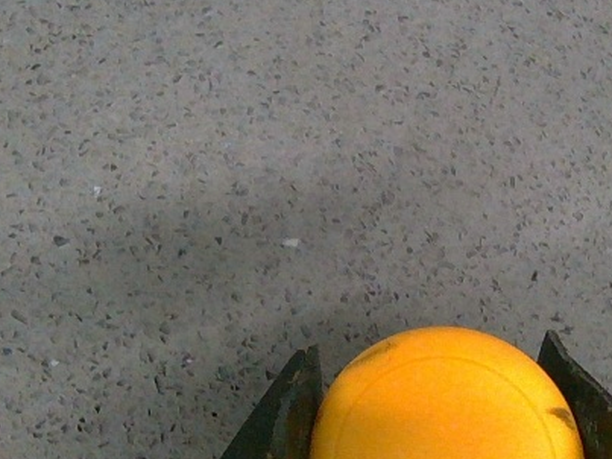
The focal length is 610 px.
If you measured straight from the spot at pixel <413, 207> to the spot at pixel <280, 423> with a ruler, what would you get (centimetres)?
10.9 cm
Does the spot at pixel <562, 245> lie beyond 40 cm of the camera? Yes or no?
No
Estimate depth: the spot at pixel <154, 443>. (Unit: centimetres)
14.3 cm
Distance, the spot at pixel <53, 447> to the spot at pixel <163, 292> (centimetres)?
4.2 cm
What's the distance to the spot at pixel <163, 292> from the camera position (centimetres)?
15.8 cm
